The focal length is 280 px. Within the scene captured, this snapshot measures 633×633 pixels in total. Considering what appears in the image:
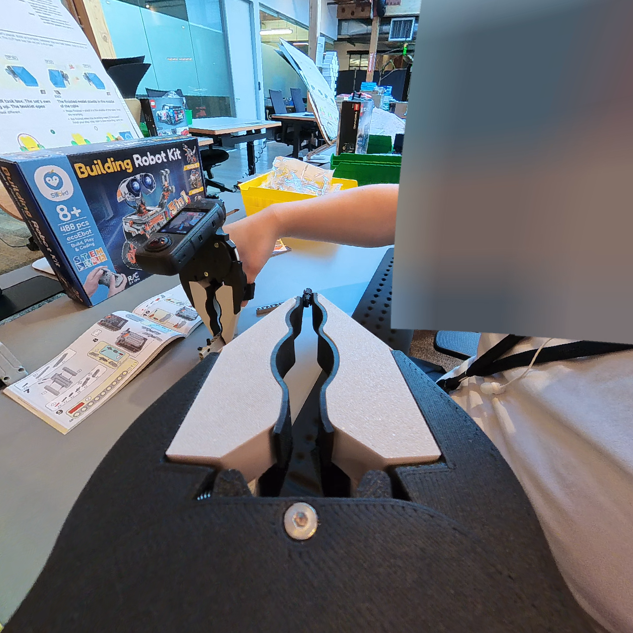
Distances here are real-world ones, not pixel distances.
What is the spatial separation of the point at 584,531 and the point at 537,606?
261 millimetres

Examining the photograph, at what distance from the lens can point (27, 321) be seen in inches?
17.53

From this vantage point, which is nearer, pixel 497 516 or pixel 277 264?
pixel 497 516

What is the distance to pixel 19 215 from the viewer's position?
0.415m

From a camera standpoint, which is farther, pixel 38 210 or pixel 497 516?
pixel 38 210

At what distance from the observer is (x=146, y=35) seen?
400.6cm

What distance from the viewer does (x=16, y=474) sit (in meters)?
0.267

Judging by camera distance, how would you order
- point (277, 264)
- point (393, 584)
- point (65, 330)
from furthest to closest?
point (277, 264)
point (65, 330)
point (393, 584)

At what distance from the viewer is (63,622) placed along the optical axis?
0.038 meters

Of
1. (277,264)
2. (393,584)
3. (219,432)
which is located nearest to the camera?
(393,584)

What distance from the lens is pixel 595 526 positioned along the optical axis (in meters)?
0.206

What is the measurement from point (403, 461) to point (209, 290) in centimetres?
35.7

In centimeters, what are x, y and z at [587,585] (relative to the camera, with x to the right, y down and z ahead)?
(19.2, 19.1, 20.3)

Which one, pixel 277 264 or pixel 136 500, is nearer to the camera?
pixel 136 500

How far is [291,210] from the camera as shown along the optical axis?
39.5 centimetres

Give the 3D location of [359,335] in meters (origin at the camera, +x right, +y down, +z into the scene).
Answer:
(0.015, 0.007, 0.104)

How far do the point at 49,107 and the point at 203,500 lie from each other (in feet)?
2.326

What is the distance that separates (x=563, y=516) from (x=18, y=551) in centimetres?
43.6

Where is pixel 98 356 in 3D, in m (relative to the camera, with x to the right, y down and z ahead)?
(-0.301, 0.055, 0.380)

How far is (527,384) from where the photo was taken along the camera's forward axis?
11.92 inches

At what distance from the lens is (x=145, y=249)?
0.264m

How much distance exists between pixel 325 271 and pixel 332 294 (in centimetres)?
9.2
